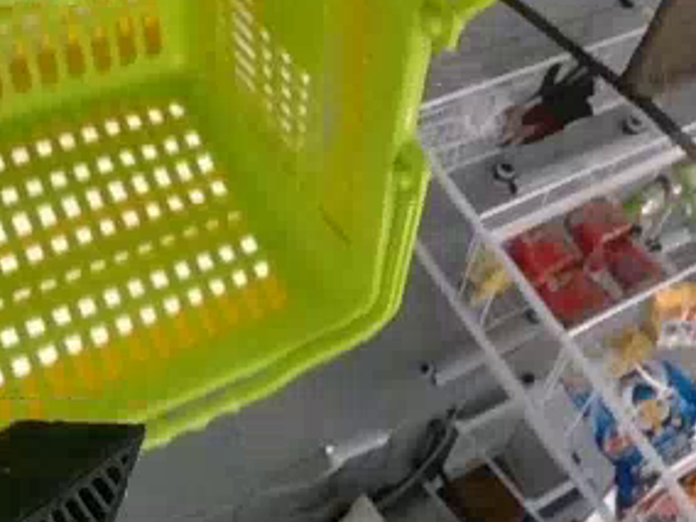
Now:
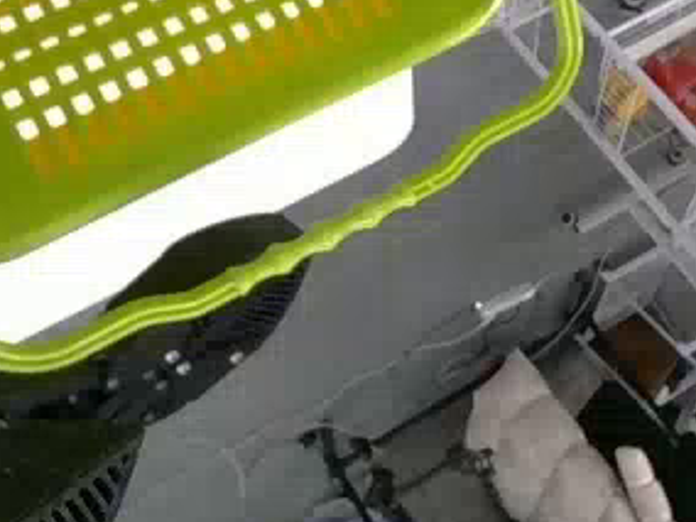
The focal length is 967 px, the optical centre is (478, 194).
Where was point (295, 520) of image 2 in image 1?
out of view
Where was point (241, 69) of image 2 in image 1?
[146, 352]
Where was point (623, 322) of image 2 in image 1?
[472, 472]
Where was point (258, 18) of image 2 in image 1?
[165, 303]
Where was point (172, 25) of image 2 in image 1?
[86, 306]
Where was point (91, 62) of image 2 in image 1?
[6, 337]
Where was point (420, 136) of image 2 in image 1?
hidden
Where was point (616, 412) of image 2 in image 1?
out of view
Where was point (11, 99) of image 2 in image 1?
out of view
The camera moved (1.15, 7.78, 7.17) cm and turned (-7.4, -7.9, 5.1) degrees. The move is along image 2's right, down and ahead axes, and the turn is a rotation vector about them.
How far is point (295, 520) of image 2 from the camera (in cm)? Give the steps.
Same point in image 1: out of view, so can't triangulate
Estimated depth ≈ 382.4 cm
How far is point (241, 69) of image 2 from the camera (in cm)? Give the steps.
Same point in image 1: (146, 352)
Lens distortion: small
Corrected for the turn = (146, 352) rotated by (7.4, 7.9, -5.1) degrees = (302, 244)
Disparity in y = 244 - 69 = 175 px
Pixels from centre = 244 - 194 = 50 px
Depth = (focal length × move down - pixels from centre × move ahead) / disparity = (967 × 7.78 - 50 × 7.17) / 175 = (7523.26 - 358.5) / 175 = 7164.76 / 175 = 40.9 cm
